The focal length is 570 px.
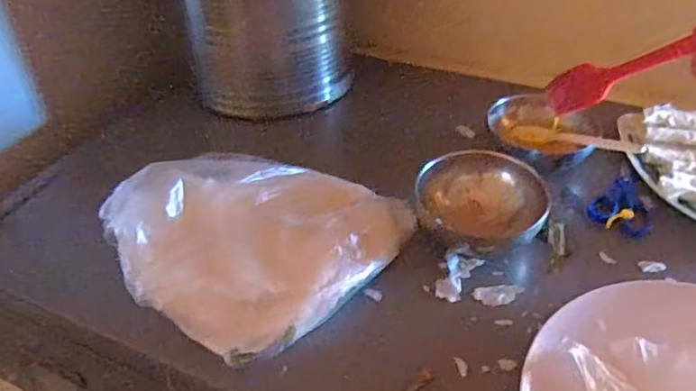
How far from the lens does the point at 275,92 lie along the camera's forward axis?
0.69 metres

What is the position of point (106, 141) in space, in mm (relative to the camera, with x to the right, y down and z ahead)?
(-288, -64, 679)

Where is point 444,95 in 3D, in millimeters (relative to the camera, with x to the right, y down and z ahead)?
(124, -127, 727)

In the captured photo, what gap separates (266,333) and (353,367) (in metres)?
0.07

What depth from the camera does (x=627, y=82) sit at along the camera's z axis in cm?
76.8

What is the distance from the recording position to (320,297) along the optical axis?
44.5cm

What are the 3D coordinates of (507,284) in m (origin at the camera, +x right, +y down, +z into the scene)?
(0.135, 0.075, 0.481)

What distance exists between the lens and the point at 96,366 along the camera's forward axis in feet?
3.72

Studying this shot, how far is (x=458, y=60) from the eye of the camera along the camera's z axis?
0.88 meters

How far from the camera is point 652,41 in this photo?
2.472 feet

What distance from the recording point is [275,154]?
70.2 cm

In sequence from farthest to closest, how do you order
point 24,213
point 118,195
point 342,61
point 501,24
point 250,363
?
point 501,24 > point 342,61 > point 24,213 > point 118,195 > point 250,363

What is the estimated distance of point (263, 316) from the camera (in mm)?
452

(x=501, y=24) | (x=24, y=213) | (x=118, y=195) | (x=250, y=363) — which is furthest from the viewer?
(x=501, y=24)

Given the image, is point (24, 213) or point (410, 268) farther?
point (24, 213)

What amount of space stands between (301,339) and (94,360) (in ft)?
2.82

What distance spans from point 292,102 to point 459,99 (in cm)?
21.2

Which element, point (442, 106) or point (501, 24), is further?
point (501, 24)

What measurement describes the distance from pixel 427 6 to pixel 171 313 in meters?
0.59

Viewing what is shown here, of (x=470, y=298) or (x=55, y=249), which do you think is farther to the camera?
(x=55, y=249)

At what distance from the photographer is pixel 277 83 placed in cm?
68.5

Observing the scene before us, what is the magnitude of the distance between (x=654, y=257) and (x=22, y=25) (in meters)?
0.69

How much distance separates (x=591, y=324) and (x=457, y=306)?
10.3cm
